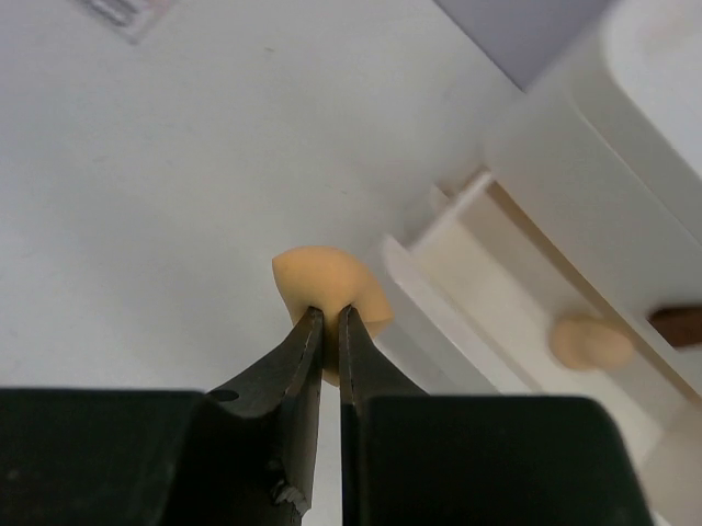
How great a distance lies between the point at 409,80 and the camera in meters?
0.414

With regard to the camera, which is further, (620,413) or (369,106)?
(369,106)

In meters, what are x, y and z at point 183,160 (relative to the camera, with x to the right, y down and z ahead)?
(-0.144, -0.094, 0.368)

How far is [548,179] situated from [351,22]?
299 mm

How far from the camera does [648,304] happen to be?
0.720 feet

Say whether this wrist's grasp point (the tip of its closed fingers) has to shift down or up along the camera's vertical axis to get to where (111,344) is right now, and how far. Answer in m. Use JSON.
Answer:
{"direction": "down", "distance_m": 0.043}

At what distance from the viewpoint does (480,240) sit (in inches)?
12.43

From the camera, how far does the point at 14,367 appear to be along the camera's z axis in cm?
32.4

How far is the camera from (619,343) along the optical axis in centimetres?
27.2

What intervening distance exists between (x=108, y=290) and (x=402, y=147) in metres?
0.283

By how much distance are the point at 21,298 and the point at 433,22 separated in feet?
1.461

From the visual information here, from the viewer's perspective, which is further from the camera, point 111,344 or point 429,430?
point 111,344

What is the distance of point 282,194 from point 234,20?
0.173 meters

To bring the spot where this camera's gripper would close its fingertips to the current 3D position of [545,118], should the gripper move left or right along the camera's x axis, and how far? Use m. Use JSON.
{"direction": "right", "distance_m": 0.090}

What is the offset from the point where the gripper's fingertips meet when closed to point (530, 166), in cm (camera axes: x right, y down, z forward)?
(9.4, -6.7, 6.1)

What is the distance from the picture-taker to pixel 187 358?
345mm

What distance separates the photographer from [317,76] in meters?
0.399

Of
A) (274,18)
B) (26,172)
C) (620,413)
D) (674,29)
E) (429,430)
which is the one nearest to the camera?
(429,430)

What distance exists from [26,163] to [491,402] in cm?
42.9

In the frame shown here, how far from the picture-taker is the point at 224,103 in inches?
15.00

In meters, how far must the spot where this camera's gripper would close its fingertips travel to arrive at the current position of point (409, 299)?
0.088

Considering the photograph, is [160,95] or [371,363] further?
[160,95]

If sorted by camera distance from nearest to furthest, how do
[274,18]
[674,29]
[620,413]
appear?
1. [674,29]
2. [620,413]
3. [274,18]

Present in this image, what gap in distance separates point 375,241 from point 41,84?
313 millimetres

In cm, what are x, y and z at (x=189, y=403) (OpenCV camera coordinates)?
(-1.2, 1.0, 3.3)

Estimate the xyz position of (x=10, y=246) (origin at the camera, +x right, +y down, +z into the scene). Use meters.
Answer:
(-0.270, -0.019, 0.336)

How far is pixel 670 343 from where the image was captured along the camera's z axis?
221mm
